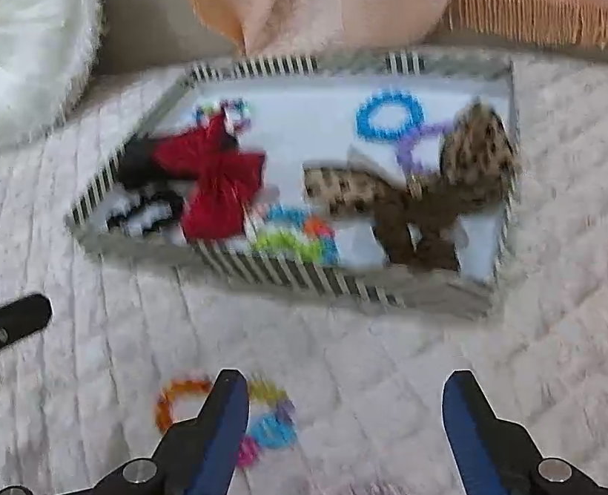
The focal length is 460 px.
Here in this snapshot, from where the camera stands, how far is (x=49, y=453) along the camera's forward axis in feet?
0.817

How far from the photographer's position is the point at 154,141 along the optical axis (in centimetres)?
38.0

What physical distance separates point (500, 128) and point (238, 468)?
0.242 meters

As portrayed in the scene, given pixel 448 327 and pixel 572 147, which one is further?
pixel 572 147

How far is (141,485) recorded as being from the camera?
71 millimetres

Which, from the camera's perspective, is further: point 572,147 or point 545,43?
point 545,43

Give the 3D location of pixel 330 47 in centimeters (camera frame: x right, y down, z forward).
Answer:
(2.6, -22.2, 47.3)

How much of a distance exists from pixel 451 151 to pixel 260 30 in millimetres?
336

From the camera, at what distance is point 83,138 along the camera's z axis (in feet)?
1.746

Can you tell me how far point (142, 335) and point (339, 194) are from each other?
163 millimetres

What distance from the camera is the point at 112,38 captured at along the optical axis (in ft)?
2.082

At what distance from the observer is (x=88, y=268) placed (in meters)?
0.359

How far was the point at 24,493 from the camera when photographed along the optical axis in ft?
0.213

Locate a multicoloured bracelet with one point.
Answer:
[274, 431]

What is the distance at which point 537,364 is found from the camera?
21.4 cm

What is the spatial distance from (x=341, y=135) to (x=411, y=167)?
0.078m

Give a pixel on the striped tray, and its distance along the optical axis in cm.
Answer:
[291, 276], 27.3 cm

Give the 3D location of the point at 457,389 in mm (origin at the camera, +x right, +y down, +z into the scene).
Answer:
(37, 34, 103)

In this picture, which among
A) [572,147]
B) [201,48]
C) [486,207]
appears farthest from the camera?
[201,48]
